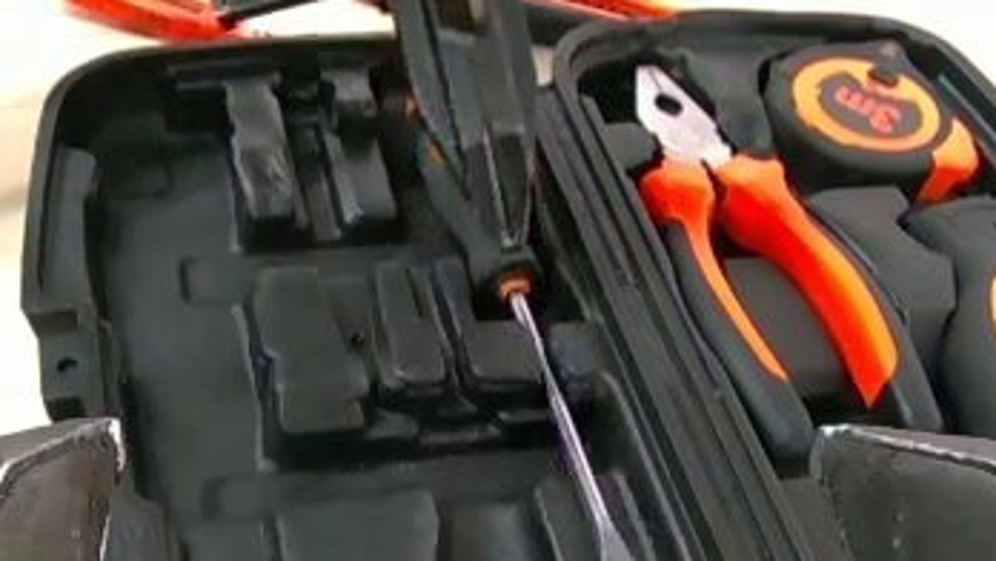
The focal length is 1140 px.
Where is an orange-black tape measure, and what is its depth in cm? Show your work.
Location: (857, 121)
Edges: (774, 123), (960, 123)
Size in pixels = 960 − 774 = 186 px
True size ≈ 5.7 cm
Distance from the camera = focal length × true size / size in pixels = 1140 × 5.7 / 186 = 34.9 cm
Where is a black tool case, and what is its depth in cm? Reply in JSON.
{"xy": [347, 556], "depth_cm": 23.0}
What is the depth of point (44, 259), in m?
0.272
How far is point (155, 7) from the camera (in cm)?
37.1
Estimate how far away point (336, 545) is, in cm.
23.2
